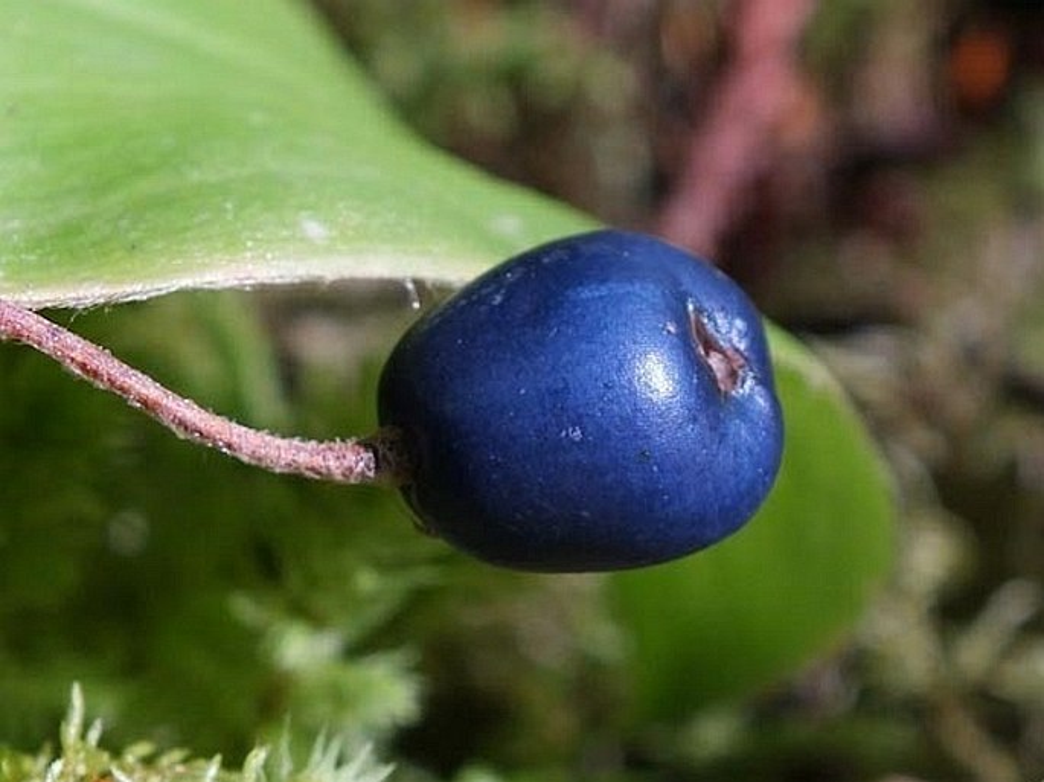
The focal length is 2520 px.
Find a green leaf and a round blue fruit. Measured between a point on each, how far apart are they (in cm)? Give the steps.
Green leaf: at (768, 561), depth ≈ 8.3 cm
Round blue fruit: at (586, 407), depth ≈ 5.6 cm
Offset across the image ≈ 0.9 cm
Depth offset = 8.3 - 5.6 = 2.7 cm
Total distance = sqrt(offset across the image^2 + depth offset^2) = sqrt(0.9^2 + 2.7^2) = 2.8 cm
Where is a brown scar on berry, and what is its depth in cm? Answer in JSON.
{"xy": [717, 355], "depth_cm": 5.9}
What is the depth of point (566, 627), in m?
0.095
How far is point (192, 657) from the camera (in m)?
0.079
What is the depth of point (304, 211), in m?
0.060
